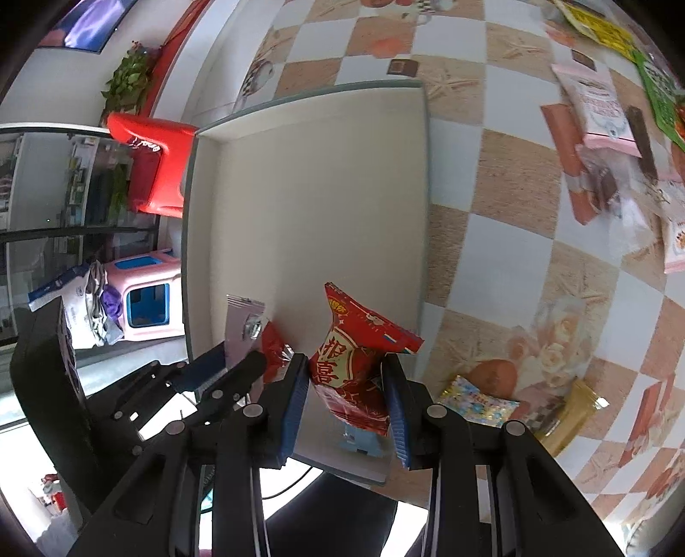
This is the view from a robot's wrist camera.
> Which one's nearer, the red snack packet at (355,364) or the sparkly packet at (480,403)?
red snack packet
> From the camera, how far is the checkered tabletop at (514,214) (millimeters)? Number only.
141
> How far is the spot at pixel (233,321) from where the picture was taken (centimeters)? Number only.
17
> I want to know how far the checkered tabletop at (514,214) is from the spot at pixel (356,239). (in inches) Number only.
4
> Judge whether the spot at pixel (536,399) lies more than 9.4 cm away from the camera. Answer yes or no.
yes
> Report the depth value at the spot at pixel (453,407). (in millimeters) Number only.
167
